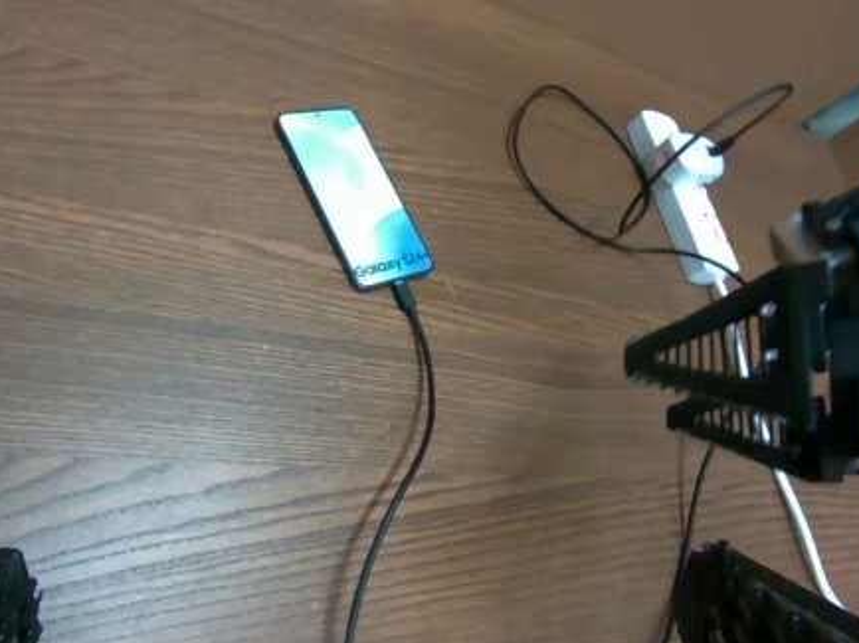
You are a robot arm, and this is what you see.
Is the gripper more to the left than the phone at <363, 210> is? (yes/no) yes
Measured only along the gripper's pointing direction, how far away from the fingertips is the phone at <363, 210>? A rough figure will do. 42 cm in the pointing direction.
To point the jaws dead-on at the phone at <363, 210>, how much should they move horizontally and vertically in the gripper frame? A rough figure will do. It's 1 cm to the right and 4 cm down.
